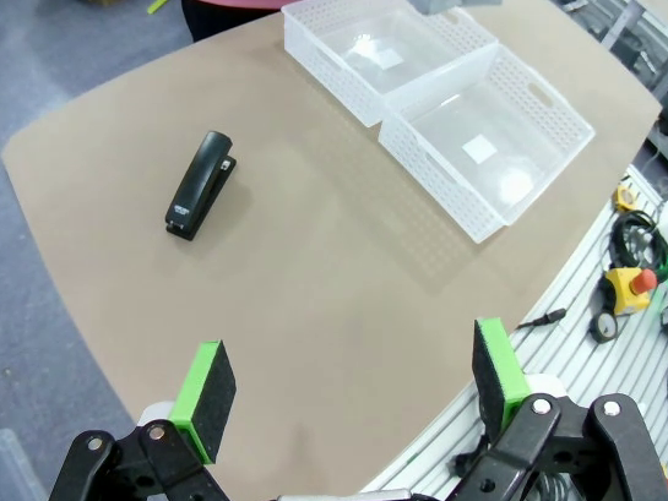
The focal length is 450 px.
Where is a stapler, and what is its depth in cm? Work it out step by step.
Location: (200, 185)
Opposite edges: (175, 234), (227, 137)
Apparent size = √((227 − 175)² + (234 − 137)²) = 110 px
Real size ≈ 12.0 cm
Depth = focal length × real size / apparent size = 450 × 12.0 / 110 = 49.1 cm
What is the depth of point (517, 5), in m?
0.87
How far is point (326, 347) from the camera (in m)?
0.45
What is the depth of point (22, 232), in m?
1.37
